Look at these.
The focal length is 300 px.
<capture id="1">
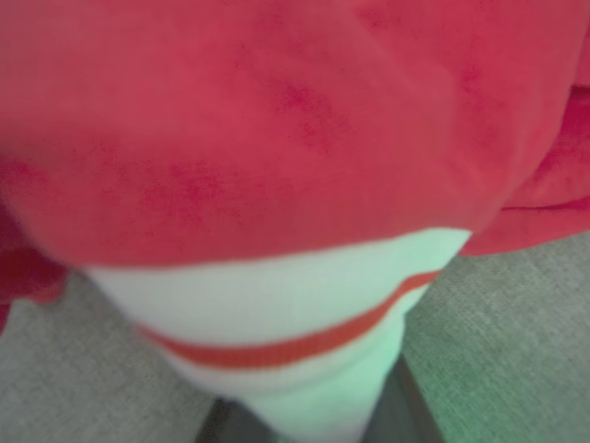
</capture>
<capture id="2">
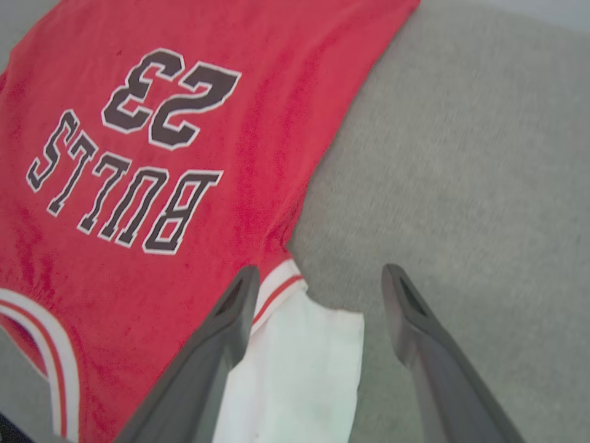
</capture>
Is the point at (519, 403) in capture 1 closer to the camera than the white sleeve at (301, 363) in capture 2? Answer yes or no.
yes
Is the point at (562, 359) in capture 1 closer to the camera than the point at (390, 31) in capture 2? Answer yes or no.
yes
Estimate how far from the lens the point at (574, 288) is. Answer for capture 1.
0.085 metres
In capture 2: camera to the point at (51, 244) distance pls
0.227 metres
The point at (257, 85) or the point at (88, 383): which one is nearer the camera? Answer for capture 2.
the point at (88, 383)
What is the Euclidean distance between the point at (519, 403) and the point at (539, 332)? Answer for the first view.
0.021 metres
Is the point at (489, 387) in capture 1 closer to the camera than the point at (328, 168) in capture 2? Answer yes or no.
yes
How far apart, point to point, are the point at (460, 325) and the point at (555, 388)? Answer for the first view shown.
0.033 metres
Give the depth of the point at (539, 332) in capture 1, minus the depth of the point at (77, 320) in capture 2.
-0.125 metres
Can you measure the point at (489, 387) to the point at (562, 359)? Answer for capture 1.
0.024 metres
